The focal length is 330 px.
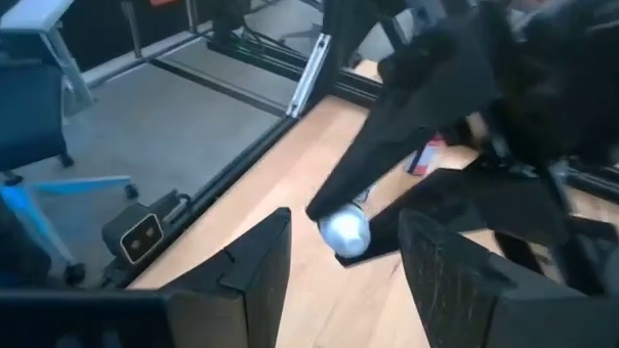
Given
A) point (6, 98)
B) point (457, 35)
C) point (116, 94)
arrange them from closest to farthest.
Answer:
1. point (457, 35)
2. point (6, 98)
3. point (116, 94)

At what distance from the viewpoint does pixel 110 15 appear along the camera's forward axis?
2138 mm

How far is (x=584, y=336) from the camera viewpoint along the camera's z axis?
42mm

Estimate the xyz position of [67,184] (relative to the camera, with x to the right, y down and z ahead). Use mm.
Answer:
(-1025, 46, 1402)

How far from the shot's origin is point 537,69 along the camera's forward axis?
11.2 cm

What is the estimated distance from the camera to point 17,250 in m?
0.925

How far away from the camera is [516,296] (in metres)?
0.057

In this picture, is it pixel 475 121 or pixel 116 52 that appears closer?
pixel 475 121

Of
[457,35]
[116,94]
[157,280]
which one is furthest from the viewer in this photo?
[116,94]

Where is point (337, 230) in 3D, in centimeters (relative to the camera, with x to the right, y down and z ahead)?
(1.0, 1.9, 11.2)

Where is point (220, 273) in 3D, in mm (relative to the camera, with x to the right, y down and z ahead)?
(-17, 20, 65)

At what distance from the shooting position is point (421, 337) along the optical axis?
0.327m

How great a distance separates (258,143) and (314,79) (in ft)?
0.538

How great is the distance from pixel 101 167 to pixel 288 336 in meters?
1.672

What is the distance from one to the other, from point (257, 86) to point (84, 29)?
1100 millimetres

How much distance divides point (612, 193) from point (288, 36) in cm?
269.1

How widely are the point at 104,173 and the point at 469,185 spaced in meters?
1.815

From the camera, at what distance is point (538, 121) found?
117mm

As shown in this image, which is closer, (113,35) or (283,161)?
(283,161)

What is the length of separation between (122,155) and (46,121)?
774 millimetres

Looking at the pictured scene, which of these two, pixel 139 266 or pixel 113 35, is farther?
pixel 113 35

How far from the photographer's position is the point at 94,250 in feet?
4.235

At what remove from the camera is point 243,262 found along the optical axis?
2.76 inches
